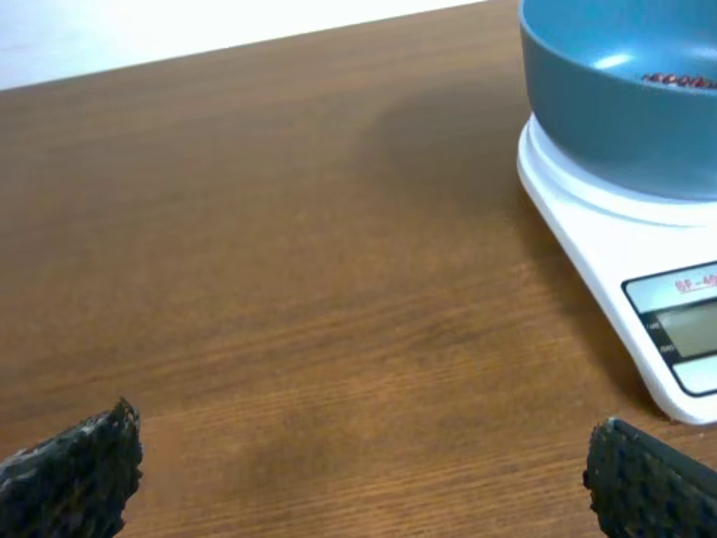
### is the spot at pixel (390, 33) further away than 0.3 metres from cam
yes

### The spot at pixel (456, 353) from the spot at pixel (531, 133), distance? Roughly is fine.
0.14 metres

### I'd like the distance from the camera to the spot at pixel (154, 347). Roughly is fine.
0.25 metres

